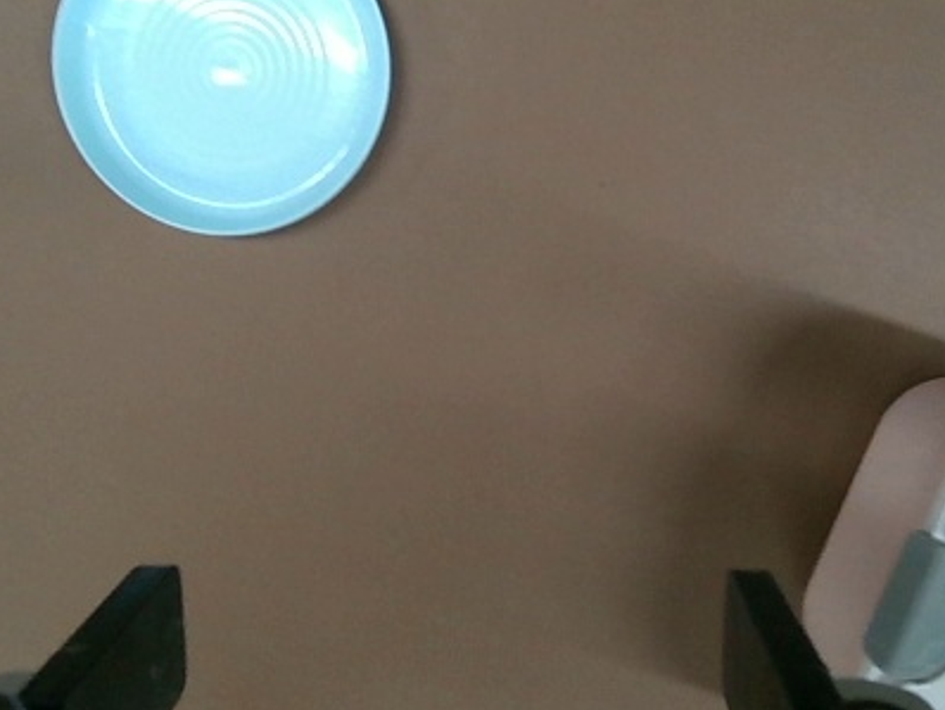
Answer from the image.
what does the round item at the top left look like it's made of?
glazed ceramic, or maybe glossy plastic

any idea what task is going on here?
Hard to say from one frame, but the open gripper may be about to pick up something on the table.

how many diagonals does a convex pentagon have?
A convex pentagon has five diagonals.

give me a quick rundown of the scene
A light blue plate sits on a plain brown surface at the top left, partly cut off by the frame. A pinkish rounded object with a grey part on it is cut off at the lower right, with a shadow beside it. Two dark gripper fingers show along the bottom edge.

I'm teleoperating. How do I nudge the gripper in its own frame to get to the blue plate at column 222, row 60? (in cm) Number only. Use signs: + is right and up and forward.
(-15.2, 15.0, 36.5)

